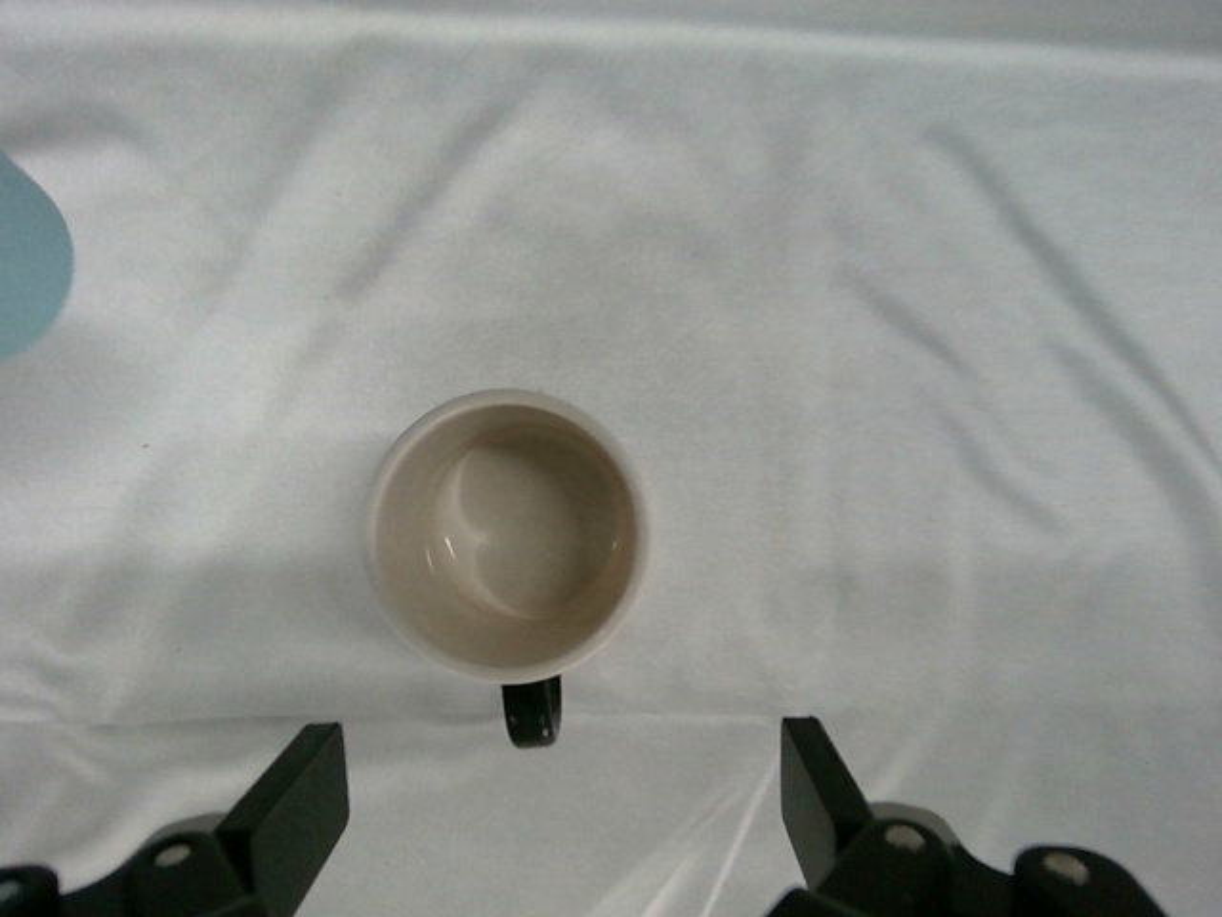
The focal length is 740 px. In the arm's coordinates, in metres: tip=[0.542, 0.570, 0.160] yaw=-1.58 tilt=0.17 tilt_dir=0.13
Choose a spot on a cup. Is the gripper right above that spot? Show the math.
Cup: at (506, 516)
Where the gripper would land: (590, 641)
Error right in the image: about -0.038 m
Error up in the image: about 0.045 m
Image right, in the arm's axes = (cos(yaw), sin(yaw)) = (cos(-1.58), sin(-1.58)) = (-0.009, -1.000)
Image up, in the arm's axes = (-sin(yaw), cos(yaw)) = (1.000, -0.009)
Move = error right * image right + error up * image up = -0.038 * (-0.009, -1.000) + 0.045 * (1.000, -0.009) = (0.045, 0.038) m
Target = tip + move = (0.542, 0.570) + (0.045, 0.038) = (0.587, 0.608) m
Length of the move = sqrt(0.045^2 + 0.038^2) = 0.059 m
Lined up (within 0.02 m)? 0.059 >= 0.02, so no
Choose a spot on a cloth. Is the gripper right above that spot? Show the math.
Cloth: at (871, 266)
Where the gripper would land: (590, 641)
Error right in the image: about 0.125 m
Error up in the image: about 0.154 m
Image right, in the arm's axes = (cos(yaw), sin(yaw)) = (cos(-1.58), sin(-1.58)) = (-0.009, -1.000)
Image up, in the arm's axes = (-sin(yaw), cos(yaw)) = (1.000, -0.009)
Move = error right * image right + error up * image up = 0.125 * (-0.009, -1.000) + 0.154 * (1.000, -0.009) = (0.153, -0.126) m
Target = tip + move = (0.542, 0.570) + (0.153, -0.126) = (0.695, 0.444) m
Length of the move = sqrt(0.153^2 + (-0.126)^2) = 0.198 m
Lined up (within 0.02 m)? 0.198 >= 0.02, so no
